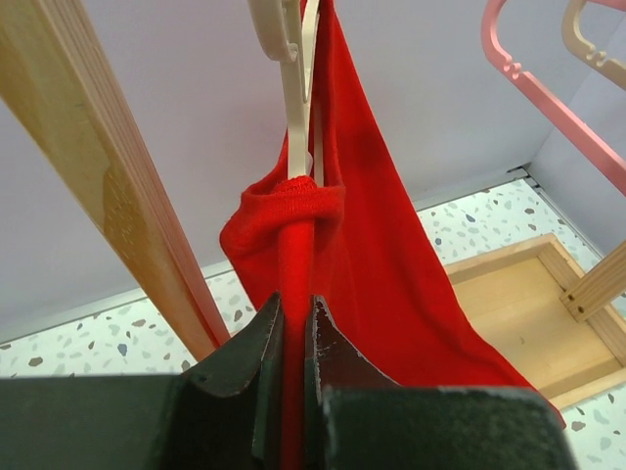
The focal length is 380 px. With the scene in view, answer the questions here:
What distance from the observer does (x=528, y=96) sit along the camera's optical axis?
1.151 feet

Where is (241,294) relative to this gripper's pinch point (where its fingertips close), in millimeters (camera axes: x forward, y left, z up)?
(477, 120, -67)

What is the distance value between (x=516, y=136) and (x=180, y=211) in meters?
0.631

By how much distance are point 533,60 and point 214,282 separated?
24.50 inches

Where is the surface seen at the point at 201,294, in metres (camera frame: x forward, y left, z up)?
(0.200, 0.062, -0.029)

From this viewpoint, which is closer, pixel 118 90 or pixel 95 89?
pixel 95 89

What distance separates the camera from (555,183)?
0.775 m

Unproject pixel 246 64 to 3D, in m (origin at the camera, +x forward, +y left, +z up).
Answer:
(0.422, 0.081, 0.194)

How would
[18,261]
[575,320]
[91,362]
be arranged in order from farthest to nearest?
[575,320]
[91,362]
[18,261]

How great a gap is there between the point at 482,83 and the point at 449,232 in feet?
0.845

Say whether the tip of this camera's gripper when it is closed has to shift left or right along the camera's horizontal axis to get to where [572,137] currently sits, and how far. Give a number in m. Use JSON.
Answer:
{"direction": "right", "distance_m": 0.219}

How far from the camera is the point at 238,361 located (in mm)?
81

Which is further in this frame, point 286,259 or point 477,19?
point 477,19

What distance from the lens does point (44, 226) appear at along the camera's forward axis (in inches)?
18.96

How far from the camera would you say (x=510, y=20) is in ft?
1.681

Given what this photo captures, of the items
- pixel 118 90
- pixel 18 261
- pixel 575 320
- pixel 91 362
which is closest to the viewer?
pixel 118 90

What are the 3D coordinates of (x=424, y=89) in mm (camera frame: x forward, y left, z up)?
(552, -154, 216)

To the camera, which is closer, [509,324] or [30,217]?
[30,217]

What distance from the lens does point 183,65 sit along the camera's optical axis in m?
0.397

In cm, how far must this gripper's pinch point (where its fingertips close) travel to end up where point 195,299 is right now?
5.9

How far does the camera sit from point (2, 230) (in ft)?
1.523

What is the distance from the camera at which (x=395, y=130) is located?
0.595 metres

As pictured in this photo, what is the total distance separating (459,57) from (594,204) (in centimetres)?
41.0

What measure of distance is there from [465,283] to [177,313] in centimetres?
55.8

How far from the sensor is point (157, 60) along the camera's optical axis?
1.258 ft

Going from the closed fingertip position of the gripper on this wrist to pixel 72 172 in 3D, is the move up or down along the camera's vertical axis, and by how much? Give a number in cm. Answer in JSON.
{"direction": "up", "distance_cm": 4.2}

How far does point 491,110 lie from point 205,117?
1.558 ft
